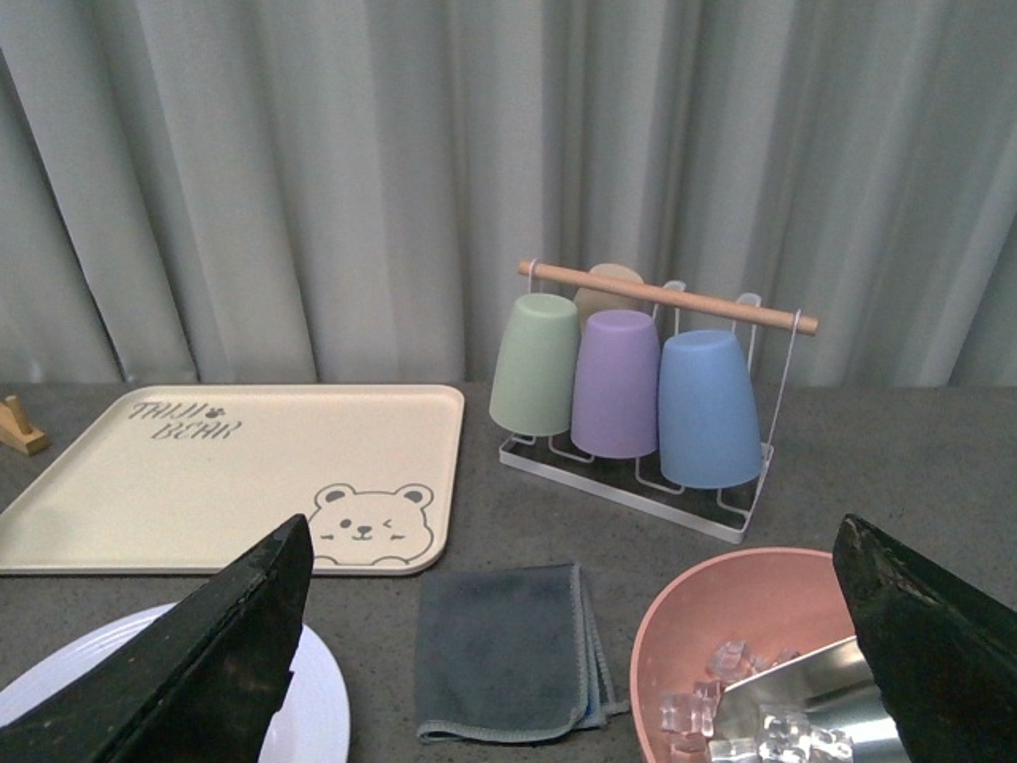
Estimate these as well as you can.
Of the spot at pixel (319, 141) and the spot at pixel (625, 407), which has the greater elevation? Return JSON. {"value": "spot at pixel (319, 141)"}
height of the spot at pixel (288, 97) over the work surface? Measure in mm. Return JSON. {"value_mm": 312}
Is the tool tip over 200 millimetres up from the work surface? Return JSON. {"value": true}
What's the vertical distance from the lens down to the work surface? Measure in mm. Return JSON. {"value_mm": 375}
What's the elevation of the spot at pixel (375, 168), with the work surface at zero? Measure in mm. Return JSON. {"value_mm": 249}
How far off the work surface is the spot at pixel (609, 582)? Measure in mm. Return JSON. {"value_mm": 0}
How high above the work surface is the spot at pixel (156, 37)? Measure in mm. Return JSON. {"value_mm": 364}
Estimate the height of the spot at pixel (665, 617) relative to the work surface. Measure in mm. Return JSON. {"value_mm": 89}
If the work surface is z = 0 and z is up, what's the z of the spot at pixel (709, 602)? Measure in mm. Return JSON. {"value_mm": 77}
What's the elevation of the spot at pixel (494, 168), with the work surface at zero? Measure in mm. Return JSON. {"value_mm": 242}
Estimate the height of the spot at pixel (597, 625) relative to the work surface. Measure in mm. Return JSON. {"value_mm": 0}
